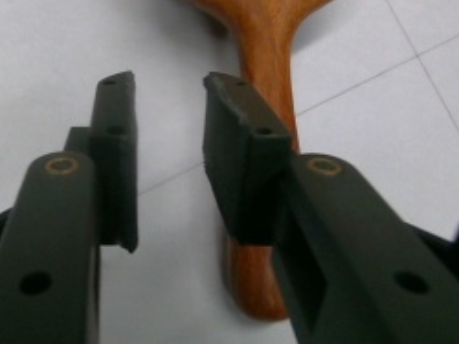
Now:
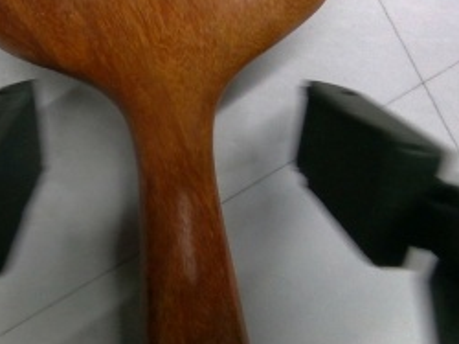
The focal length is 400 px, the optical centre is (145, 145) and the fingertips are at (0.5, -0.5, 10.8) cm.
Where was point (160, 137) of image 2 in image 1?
[262, 46]
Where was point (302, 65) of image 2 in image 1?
[337, 36]
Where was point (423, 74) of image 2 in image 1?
[417, 50]
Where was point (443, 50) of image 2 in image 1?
[430, 35]
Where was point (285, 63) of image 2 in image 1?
[326, 33]
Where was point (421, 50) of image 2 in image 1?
[415, 34]
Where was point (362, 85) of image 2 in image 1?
[377, 53]
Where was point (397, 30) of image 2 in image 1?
[399, 20]
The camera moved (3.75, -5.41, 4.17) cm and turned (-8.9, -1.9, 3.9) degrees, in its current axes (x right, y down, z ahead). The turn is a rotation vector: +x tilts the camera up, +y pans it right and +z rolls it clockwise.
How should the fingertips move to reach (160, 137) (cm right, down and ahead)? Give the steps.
Same point in image 1: (262, 46)
Lens distortion: small
With the camera's turn undone = (262, 46) rotated by (8.9, 1.9, -3.9) degrees = (274, -34)
Parallax in y = -34 - 137 = -171 px
Pixels from centre = -34 - 145 = -179 px
Depth = (focal length × move down - pixels from centre × move ahead) / parallax = (400 × (-5.41) - (-179) × 4.17) / (-171) = (-2164 - (-746.43)) / (-171) = -1417.57 / (-171) = 8.3 cm
Right of the camera = (x - centre x) × depth / focal length = (160 - 145) × 8.3 / 400 = 0.3 cm
Down from the camera = (y - centre y) × depth / focal length = (137 - 145) × 8.3 / 400 = -0.2 cm
From the fingertips = (right, down, depth) - fingertips = (0.3, -0.2, 8.3) - (0.5, -0.5, 10.8) = (-0.2, 0.3, -2.5) cm
Between the fingers? yes
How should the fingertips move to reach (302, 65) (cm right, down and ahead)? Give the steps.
Same point in image 1: (337, 36)
Lens distortion: small
With the camera's turn undone = (337, 36) rotated by (8.9, 1.9, -3.9) degrees = (355, -52)
Parallax in y = -52 - 65 = -117 px
Pixels from centre = -52 - 145 = -197 px
Depth = (focal length × move down - pixels from centre × move ahead) / parallax = (400 × (-5.41) - (-197) × 4.17) / (-117) = (-2164 - (-821.49)) / (-117) = -1342.51 / (-117) = 11.5 cm
Right of the camera = (x - centre x) × depth / focal length = (302 - 145) × 11.5 / 400 = 4.5 cm
Down from the camera = (y - centre y) × depth / focal length = (65 - 145) × 11.5 / 400 = -2.3 cm
From the fingertips = (right, down, depth) - fingertips = (4.5, -2.3, 11.5) - (0.5, -0.5, 10.8) = (4.0, -1.8, 0.7) cm
Between the fingers? maybe
